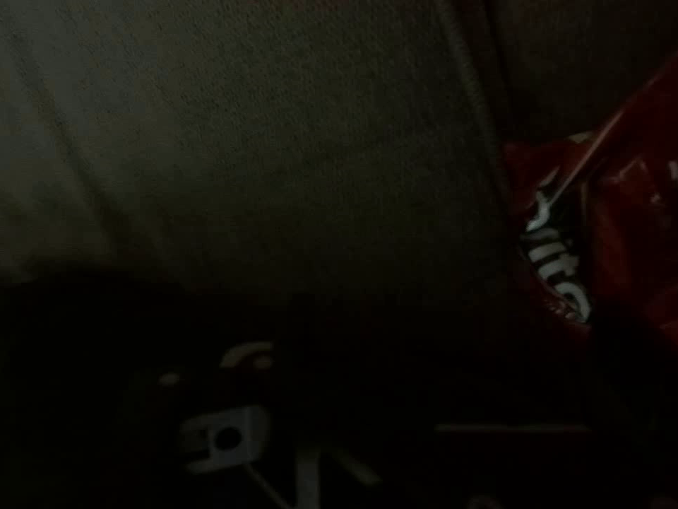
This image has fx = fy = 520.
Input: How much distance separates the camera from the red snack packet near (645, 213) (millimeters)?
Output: 169 millimeters
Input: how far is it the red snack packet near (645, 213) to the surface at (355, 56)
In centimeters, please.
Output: 14.3 centimeters
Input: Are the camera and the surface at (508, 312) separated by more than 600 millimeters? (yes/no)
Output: No
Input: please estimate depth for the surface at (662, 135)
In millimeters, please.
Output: 156 millimeters
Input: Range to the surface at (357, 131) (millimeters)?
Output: 256 millimeters
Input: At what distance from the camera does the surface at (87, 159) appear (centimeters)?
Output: 34.6 centimeters
